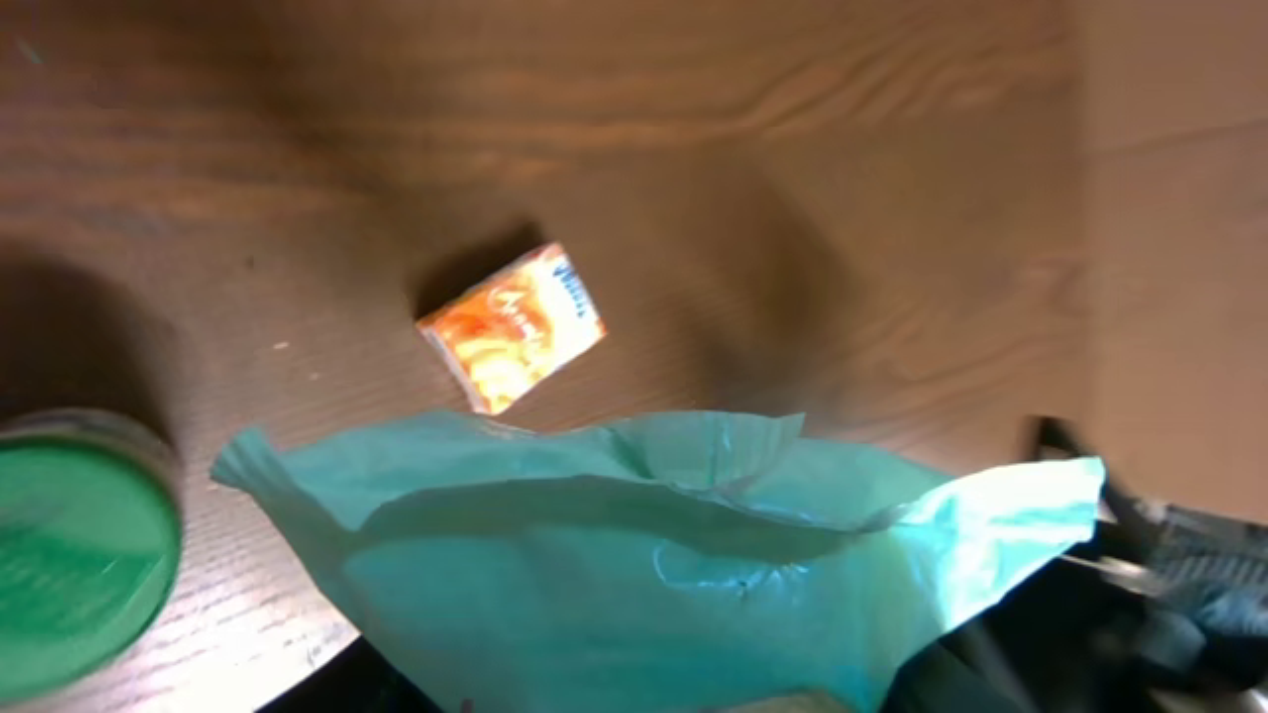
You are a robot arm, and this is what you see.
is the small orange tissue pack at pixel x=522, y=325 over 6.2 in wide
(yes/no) no
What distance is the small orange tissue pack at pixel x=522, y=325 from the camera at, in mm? approximately 309 mm
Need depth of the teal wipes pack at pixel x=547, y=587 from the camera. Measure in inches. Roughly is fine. approximately 3 in
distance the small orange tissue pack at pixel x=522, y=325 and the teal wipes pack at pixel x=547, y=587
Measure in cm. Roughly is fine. approximately 25 cm
